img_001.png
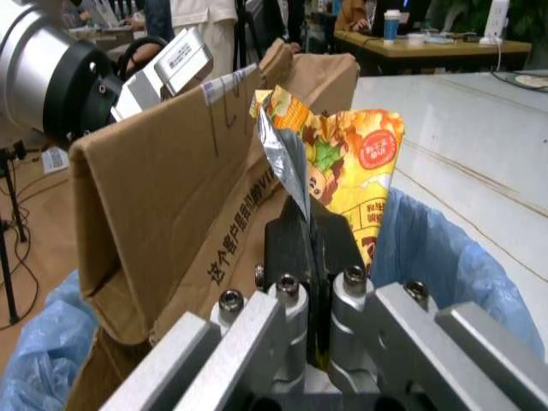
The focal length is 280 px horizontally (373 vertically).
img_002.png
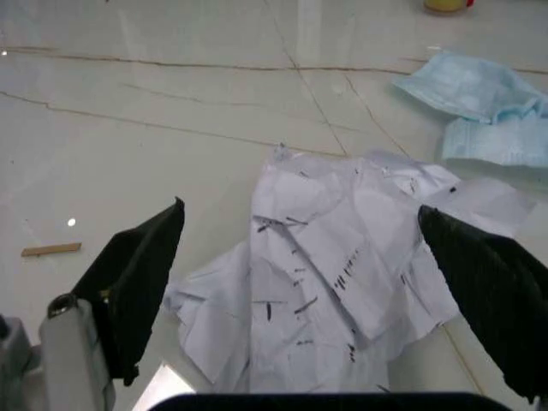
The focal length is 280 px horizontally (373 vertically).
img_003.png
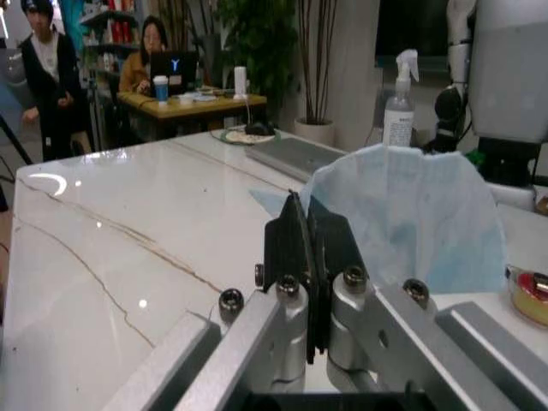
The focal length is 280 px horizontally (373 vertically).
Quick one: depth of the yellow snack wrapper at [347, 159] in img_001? ~5.1 in
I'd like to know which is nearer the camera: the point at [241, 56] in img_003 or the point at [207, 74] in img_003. the point at [241, 56] in img_003
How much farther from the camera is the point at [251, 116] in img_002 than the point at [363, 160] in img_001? 4.6 in
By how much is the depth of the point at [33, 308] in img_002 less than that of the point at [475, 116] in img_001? 14.7 in
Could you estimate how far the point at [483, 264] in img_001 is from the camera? ~4.9 in
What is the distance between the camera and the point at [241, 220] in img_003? ~19.9 in
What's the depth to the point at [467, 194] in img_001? ~12.4 in
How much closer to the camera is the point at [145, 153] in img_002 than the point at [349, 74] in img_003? 94.8 in
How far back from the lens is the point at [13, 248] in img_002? ~6.7 in
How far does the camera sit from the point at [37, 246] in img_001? ~62.2 in
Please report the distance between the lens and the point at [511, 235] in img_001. ~10.1 in
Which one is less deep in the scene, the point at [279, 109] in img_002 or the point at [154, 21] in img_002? the point at [279, 109] in img_002
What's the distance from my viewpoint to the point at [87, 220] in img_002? ~7.1 in
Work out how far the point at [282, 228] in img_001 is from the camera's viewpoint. ~4.6 in
